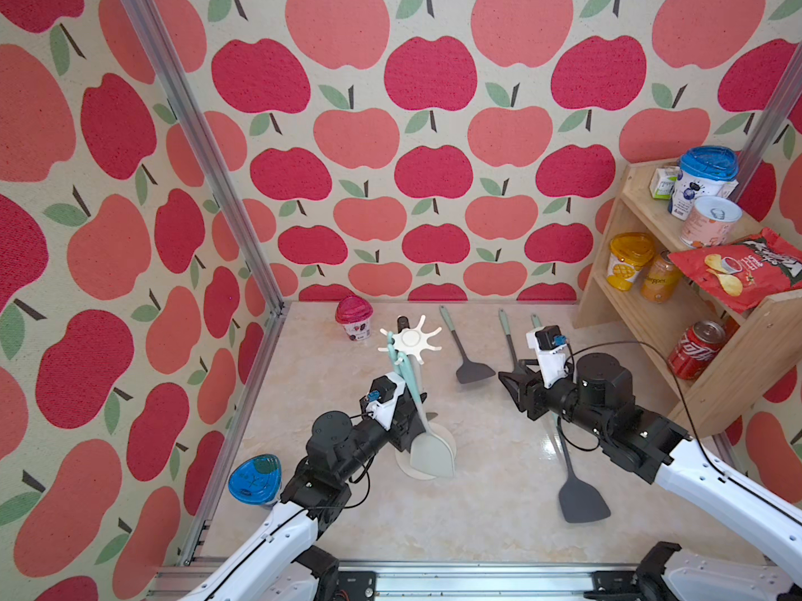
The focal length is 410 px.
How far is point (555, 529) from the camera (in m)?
0.830
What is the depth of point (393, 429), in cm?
66.7
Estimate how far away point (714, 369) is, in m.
0.692
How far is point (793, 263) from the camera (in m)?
0.635
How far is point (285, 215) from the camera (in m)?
1.045
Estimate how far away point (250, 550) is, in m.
0.501
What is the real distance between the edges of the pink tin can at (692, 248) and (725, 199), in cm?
10.0
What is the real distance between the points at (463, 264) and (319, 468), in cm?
73.6
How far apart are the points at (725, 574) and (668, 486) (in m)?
0.173
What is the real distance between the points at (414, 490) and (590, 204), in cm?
81.1
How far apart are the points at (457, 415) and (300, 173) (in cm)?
68.9
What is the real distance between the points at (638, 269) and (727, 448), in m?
0.499
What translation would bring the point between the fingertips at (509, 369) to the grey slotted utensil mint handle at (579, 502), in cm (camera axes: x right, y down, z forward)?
17.1, 29.7, 14.8
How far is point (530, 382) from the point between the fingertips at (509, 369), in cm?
8.9
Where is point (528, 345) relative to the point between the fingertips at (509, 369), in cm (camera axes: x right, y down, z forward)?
1.6, -4.4, -9.1
